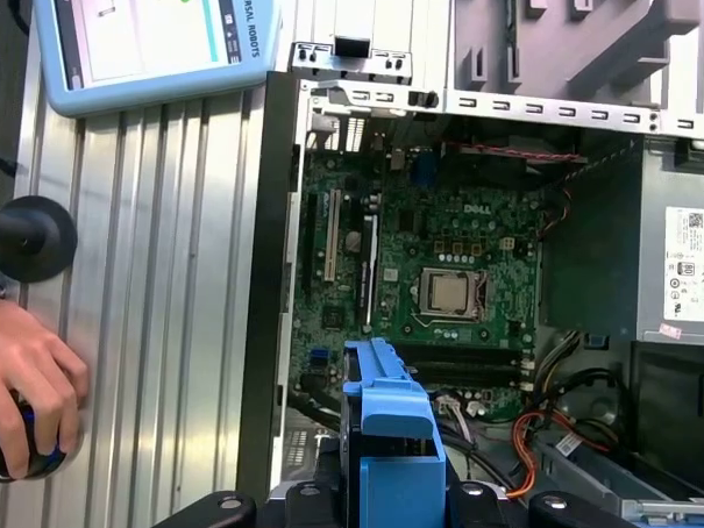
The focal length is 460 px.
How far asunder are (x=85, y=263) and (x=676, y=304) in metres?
0.501

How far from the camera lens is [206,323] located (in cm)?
45.0

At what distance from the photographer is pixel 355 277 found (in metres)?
0.437

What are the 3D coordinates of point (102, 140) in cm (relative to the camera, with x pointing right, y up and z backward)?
(-24.4, 12.2, -45.3)

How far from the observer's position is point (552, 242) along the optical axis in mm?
441

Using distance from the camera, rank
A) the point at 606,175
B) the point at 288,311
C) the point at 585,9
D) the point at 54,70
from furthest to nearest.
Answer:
the point at 585,9 → the point at 54,70 → the point at 606,175 → the point at 288,311

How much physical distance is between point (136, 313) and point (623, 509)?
1.421ft

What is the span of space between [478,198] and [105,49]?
1.248 feet

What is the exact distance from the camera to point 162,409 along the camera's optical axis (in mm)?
444

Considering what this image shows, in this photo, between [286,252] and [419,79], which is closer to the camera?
[286,252]

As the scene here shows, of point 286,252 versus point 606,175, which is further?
point 606,175

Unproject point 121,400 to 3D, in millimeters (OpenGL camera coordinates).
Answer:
(-223, -132, -442)

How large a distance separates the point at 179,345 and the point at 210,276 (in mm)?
74

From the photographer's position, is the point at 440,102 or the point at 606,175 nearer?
the point at 440,102

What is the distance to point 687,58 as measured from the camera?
0.488 m

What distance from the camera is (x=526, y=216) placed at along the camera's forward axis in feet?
1.479

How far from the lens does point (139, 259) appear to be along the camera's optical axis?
1.475ft

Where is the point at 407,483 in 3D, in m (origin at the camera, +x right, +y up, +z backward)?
(0.013, -0.052, -0.107)

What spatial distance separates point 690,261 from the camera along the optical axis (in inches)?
12.20

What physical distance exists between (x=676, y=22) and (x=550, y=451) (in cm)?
34.8

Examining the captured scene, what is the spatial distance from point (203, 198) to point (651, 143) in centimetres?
38.1

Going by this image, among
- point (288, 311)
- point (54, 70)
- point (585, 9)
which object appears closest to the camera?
point (288, 311)

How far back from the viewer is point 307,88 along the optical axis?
0.971ft
